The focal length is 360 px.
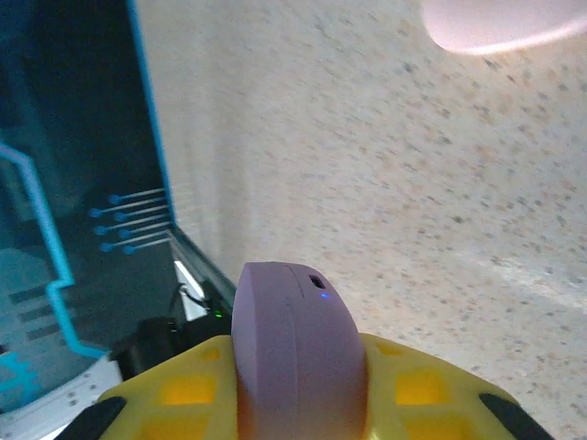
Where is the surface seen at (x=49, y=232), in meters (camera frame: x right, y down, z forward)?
(-0.447, 0.016, 0.646)

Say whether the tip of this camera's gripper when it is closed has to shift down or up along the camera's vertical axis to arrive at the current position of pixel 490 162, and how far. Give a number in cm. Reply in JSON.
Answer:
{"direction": "up", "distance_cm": 6.0}

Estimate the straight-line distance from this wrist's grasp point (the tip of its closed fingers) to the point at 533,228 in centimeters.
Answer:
10.7

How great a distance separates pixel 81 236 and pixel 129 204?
10.6cm

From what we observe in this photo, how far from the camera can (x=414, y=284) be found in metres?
0.20

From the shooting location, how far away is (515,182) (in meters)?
0.14

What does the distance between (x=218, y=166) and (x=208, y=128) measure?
0.145 feet

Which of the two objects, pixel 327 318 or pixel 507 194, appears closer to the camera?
pixel 327 318

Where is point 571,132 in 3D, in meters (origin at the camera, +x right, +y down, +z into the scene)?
(0.093, -0.031, 0.120)

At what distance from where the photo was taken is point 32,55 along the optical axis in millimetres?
560

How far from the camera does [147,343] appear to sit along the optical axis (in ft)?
1.47

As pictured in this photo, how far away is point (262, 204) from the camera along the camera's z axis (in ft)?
1.12

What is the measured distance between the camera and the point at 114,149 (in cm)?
66.2

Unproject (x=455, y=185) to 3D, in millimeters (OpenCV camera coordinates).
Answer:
(73, -17, 163)

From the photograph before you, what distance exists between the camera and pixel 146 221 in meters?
0.73

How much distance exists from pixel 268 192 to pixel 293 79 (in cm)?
10.7

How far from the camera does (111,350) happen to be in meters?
0.45

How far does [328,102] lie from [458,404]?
191 mm

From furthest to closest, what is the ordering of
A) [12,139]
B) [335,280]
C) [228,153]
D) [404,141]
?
[12,139], [228,153], [335,280], [404,141]

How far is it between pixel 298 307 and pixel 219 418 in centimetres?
2.8

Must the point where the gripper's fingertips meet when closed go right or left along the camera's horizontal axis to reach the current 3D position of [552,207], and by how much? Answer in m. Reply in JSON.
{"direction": "right", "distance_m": 0.094}

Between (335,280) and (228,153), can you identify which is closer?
(335,280)

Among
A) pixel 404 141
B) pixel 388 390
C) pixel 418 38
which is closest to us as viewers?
pixel 388 390

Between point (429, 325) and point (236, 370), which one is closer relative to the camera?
point (236, 370)

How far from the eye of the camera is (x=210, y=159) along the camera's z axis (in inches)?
16.97

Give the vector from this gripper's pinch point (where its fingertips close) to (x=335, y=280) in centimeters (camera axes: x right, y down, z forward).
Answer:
(2.9, 0.7, 17.5)

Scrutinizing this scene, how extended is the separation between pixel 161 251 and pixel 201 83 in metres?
0.47
